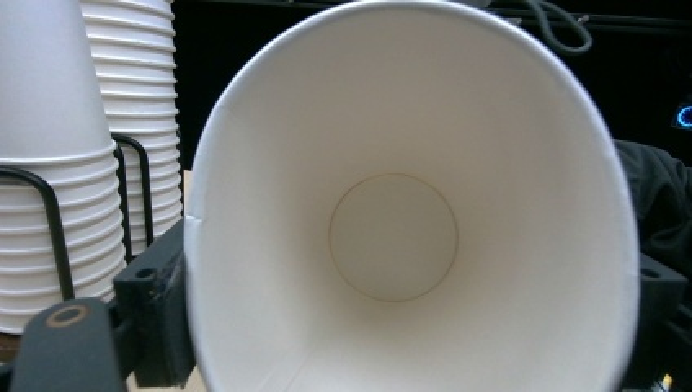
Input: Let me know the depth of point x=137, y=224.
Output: 318 millimeters
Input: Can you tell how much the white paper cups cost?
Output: No, I can't tell their price from the photo.
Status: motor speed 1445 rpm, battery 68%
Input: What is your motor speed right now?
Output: My motor speed is 1445 rpm.
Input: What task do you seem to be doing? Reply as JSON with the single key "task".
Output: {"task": "handling a paper cup with the gripper"}
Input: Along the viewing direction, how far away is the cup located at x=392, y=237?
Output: 135 millimeters
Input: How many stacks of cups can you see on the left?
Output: Two stacks
